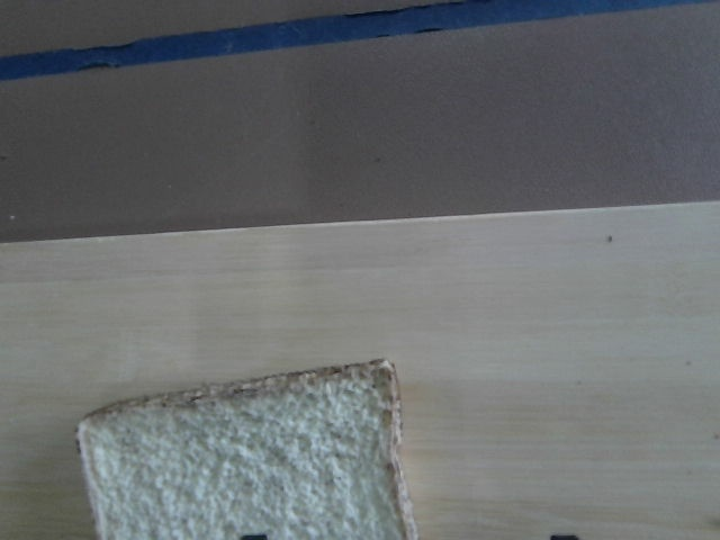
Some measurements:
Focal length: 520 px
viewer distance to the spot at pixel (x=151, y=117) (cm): 21.3
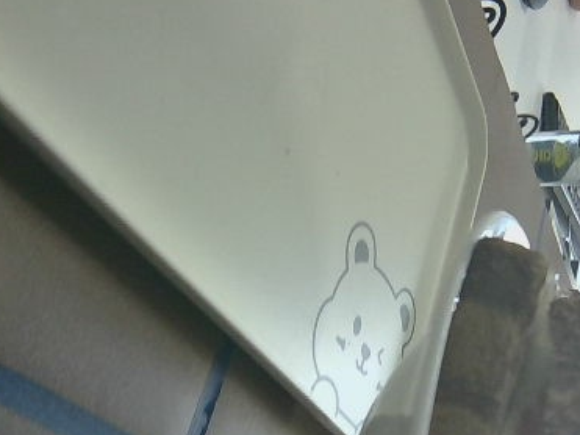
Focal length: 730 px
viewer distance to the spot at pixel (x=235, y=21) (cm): 27.4
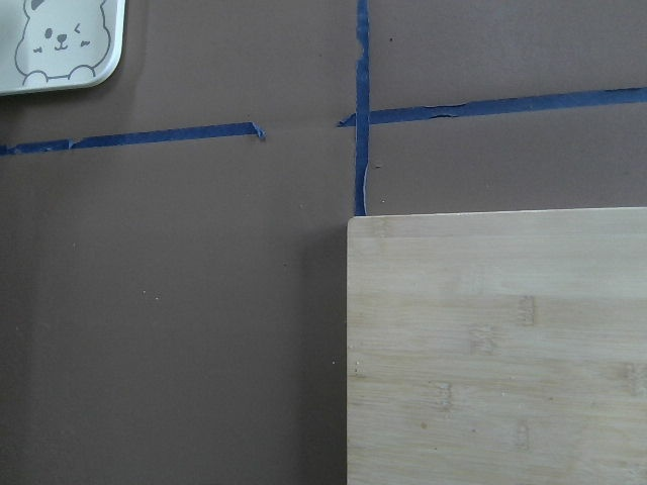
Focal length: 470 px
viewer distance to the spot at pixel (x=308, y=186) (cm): 35.2
